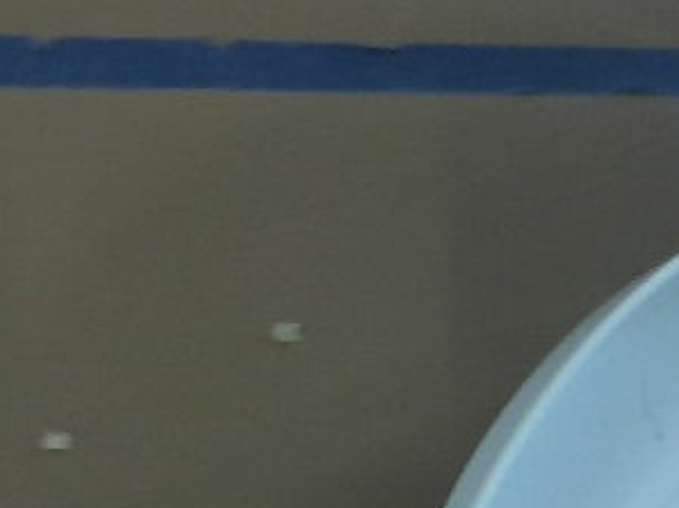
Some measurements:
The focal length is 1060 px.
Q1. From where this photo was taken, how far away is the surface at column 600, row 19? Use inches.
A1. roughly 8.7 in

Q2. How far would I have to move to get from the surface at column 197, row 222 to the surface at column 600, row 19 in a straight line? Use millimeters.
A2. roughly 93 mm

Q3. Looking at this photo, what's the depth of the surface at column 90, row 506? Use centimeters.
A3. roughly 20.0 cm

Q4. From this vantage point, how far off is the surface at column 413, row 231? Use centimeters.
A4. roughly 21.3 cm

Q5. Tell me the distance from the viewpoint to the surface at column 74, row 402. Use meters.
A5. roughly 0.200 m

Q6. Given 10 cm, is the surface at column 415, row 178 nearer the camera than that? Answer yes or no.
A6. no

